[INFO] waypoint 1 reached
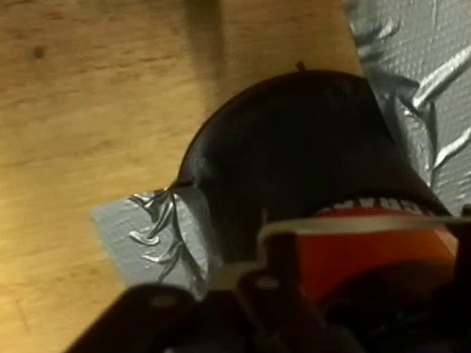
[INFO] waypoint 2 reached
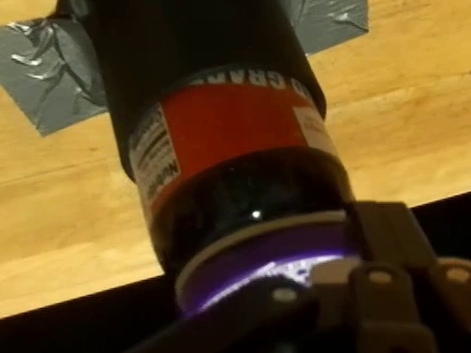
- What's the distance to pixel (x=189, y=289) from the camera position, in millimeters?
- 205 millimetres from the camera.
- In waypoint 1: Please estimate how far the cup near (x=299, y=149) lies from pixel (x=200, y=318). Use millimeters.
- About 117 millimetres.
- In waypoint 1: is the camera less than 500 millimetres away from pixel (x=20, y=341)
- Yes.
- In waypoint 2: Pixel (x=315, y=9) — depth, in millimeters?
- 310 millimetres.
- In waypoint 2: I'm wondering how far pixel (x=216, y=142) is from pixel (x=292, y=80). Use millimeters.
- 40 millimetres or so.
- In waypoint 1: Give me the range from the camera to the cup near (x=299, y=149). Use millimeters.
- The depth is 230 millimetres.
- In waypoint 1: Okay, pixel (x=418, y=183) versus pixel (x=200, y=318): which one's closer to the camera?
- Looks like pixel (x=200, y=318).
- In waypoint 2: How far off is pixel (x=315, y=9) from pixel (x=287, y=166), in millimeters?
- The distance is about 124 millimetres.
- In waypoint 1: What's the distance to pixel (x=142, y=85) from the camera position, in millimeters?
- Pixel (x=142, y=85) sits about 247 millimetres away.
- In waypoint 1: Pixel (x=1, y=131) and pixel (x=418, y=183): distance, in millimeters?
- About 147 millimetres apart.
